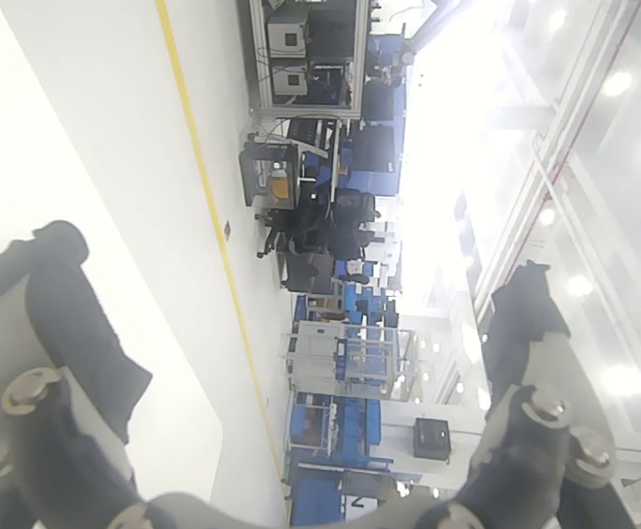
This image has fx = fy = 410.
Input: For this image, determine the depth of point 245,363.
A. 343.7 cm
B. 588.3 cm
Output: A. 343.7 cm
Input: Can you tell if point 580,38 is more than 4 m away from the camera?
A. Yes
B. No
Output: A. Yes
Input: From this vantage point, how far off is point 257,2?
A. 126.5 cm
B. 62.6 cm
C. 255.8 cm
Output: C. 255.8 cm
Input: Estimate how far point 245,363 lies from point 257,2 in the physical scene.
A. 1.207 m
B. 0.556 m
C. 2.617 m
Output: C. 2.617 m
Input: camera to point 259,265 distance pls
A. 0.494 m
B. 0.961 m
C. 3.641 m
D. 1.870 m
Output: C. 3.641 m
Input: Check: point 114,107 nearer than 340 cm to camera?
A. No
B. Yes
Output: B. Yes
